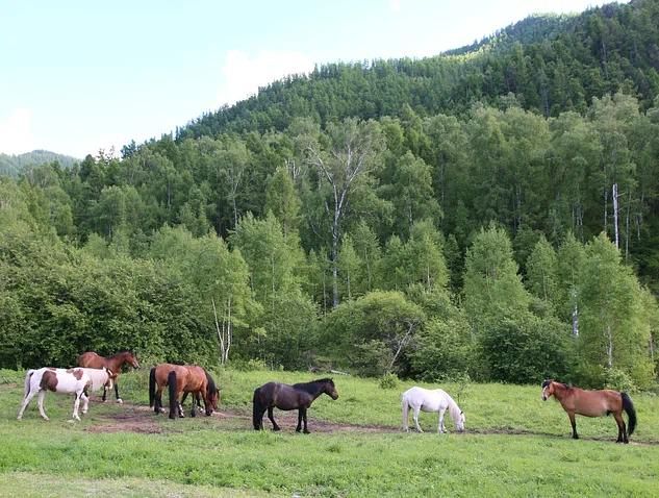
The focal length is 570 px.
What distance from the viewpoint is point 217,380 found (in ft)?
75.9

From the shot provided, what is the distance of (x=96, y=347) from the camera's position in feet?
92.5

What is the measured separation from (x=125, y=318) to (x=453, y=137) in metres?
59.8

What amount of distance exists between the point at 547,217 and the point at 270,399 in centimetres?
5674

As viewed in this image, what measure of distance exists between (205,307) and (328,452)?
73.8ft

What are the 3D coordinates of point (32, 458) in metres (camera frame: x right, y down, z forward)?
(-5.82, 4.11, 11.23)

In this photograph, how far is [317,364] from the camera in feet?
128

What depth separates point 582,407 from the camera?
1739 centimetres

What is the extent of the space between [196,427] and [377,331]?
65.5 feet

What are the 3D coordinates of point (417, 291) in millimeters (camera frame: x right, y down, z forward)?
(6320, 3011, 40875)

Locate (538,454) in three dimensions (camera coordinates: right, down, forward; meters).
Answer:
(5.19, 5.10, 14.20)

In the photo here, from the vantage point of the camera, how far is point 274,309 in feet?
134

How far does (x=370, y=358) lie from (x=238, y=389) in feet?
40.8

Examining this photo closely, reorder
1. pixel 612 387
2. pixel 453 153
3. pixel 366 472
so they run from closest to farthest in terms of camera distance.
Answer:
pixel 366 472 → pixel 612 387 → pixel 453 153

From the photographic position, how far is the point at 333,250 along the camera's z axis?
186 feet

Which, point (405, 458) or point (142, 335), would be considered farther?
point (142, 335)

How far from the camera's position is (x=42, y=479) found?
10039 mm

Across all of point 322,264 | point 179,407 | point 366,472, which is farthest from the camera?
point 322,264

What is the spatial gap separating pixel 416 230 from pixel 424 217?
9.18 meters

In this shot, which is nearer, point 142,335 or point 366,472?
point 366,472

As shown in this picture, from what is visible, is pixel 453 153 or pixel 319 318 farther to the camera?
pixel 453 153

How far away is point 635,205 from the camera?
201ft

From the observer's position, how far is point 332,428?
1734 centimetres
